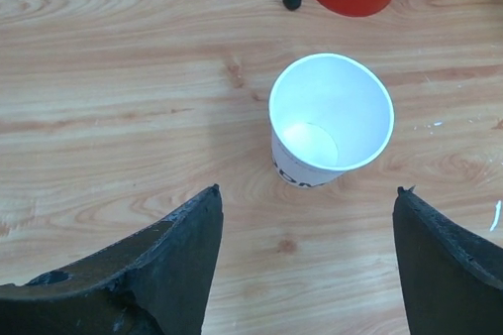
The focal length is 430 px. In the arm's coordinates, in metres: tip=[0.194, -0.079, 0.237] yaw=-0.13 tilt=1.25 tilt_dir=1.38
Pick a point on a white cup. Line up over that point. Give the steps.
White cup: at (331, 109)
Where the gripper would land: (259, 262)
Gap right in the picture ~ 0.051 m
Gap up in the picture ~ 0.123 m
Picture right, in the arm's axes = (cos(yaw), sin(yaw)) = (cos(-0.13), sin(-0.13)) = (0.992, -0.130)
Picture up, in the arm's axes = (-sin(yaw), cos(yaw)) = (0.130, 0.992)
Move = gap right * picture right + gap up * picture up = 0.051 * (0.992, -0.130) + 0.123 * (0.130, 0.992) = (0.067, 0.115) m
Target = tip + move = (0.194, -0.079) + (0.067, 0.115) = (0.261, 0.036) m
Distance to move = sqrt(0.067**2 + 0.115**2) = 0.133 m
Already lined up (within 0.02 m)? 0.133 >= 0.02, so no
